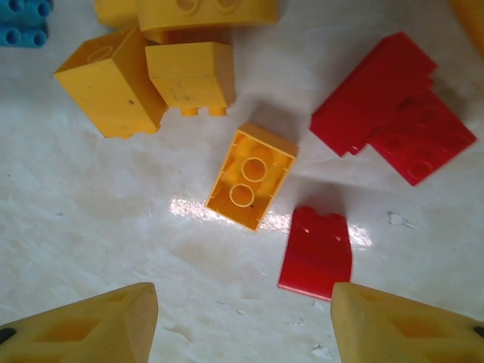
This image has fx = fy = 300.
Answer false or true: in the wrist camera view, the gripper is to the left of the blue lego at pixel 23,17.
=> false
Which of the blue lego at pixel 23,17 or the red lego at pixel 318,260 survives longer if the picture is cropped downward from its top?
=> the red lego
Measuring in pixels up from the bottom edge of the photo, is the red lego at pixel 318,260 at a lesser height than the blue lego at pixel 23,17?
=> yes
With the camera turned upside down around its lens axis, which side of the red lego at pixel 318,260 would the blue lego at pixel 23,17 be on, left or right?
=> right
Suppose the lens faces north horizontally: is the red lego at pixel 318,260 more to the east or west of the image centre?
=> east
